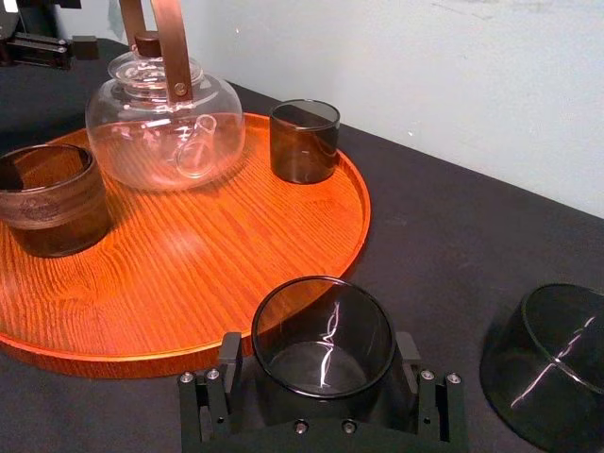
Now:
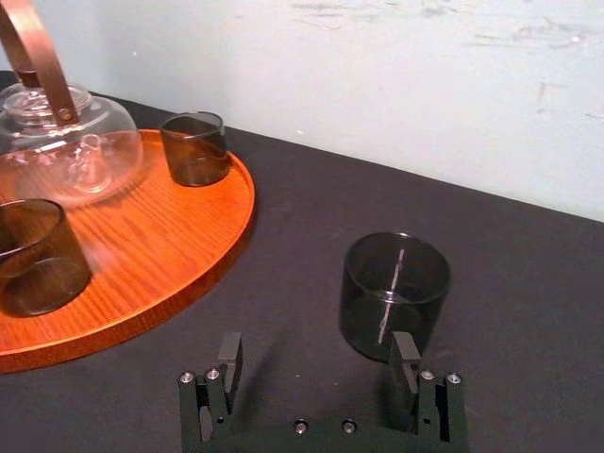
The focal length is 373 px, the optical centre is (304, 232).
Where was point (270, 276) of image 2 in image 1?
[390, 305]
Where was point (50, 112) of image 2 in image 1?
[162, 86]
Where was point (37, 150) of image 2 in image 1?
[143, 125]
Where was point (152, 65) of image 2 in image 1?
[255, 46]
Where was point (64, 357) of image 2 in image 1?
[159, 372]
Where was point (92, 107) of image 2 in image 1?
[203, 84]
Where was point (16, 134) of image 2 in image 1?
[126, 106]
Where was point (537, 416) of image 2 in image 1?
out of view
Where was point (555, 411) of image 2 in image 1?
out of view
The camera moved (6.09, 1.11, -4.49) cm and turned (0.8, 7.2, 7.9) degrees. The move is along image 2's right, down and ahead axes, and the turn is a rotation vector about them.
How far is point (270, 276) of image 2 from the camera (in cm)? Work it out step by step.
Match in image 1: (390, 305)
Lens distortion: small
Without the rotation = (390, 305) rotated by (-0.8, -7.2, -7.9) degrees = (351, 300)
Parallax in x = 351 - 270 = 81 px
Pixels from centre = 351 - 304 = 47 px
Depth = (focal length * move right - pixels from centre * move ahead) / parallax = (373 * 6.09 - 47 * (-4.49)) / 81 = (2271.57 - (-211.03)) / 81 = 2482.6 / 81 = 30.6 cm
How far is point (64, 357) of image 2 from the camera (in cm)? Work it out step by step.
Match in image 1: (159, 372)
Lens distortion: small
Without the rotation = (159, 372) rotated by (-0.8, -7.2, -7.9) degrees = (124, 409)
Parallax in x = 124 - 64 = 60 px
Pixels from centre = 124 - 304 = -180 px
Depth = (focal length * move right - pixels from centre * move ahead) / parallax = (373 * 6.09 - (-180) * (-4.49)) / 60 = (2271.57 - 808.2) / 60 = 1463.37 / 60 = 24.4 cm
